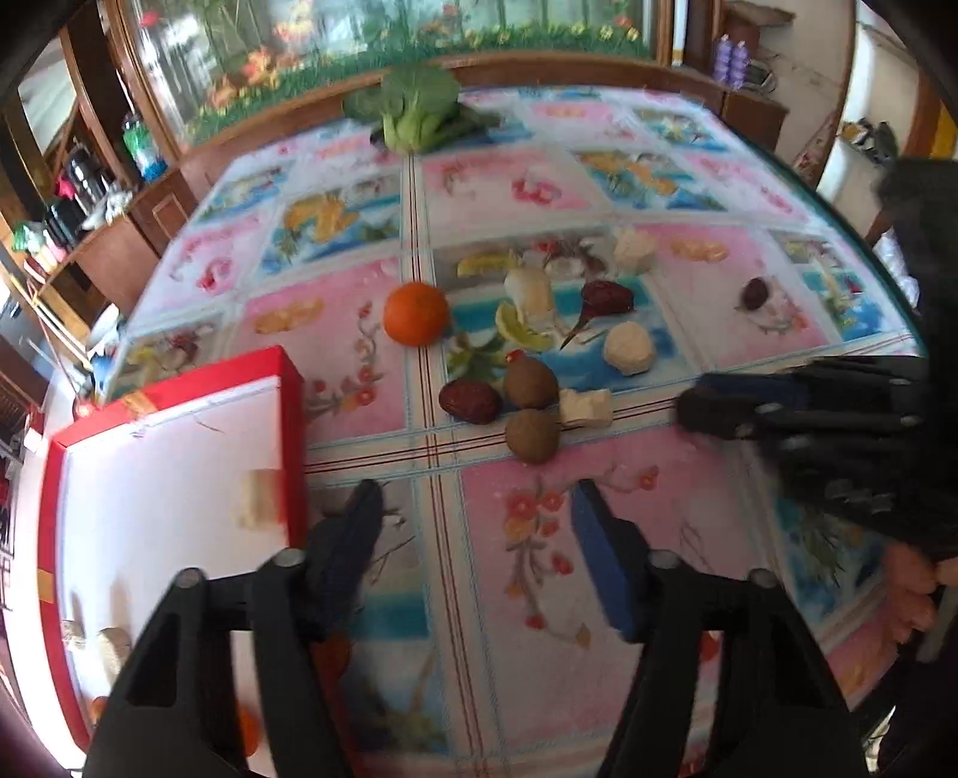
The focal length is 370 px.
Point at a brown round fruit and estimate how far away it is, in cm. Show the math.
Location: (530, 430)
Endpoints: (532, 409), (532, 464)
Size in pixels = 464 - 409 = 55 px
True size ≈ 2.2 cm
Distance from the camera = focal length * true size / size in pixels = 370 * 2.2 / 55 = 14.8 cm
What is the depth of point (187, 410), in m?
0.175
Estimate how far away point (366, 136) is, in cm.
36.8
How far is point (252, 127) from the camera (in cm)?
77.7
